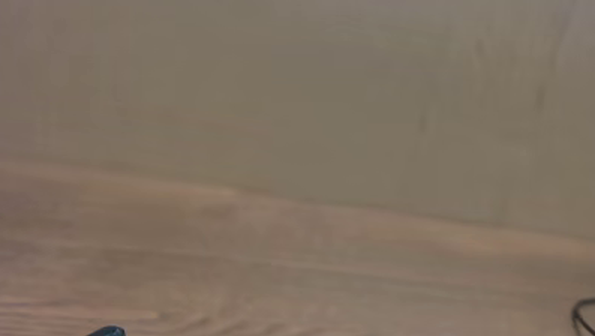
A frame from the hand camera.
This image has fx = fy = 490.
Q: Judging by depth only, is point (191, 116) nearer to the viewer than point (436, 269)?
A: Nope
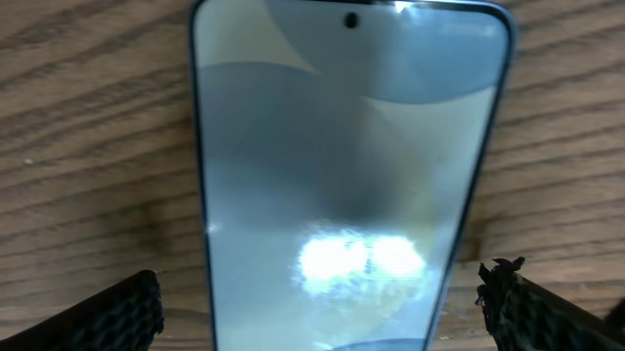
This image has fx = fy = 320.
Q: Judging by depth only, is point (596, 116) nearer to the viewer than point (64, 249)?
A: Yep
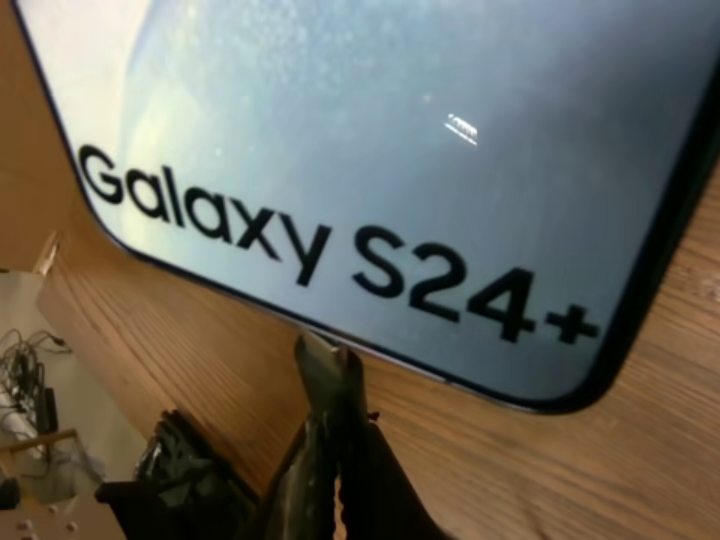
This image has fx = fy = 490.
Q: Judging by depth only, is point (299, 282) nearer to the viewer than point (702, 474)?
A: Yep
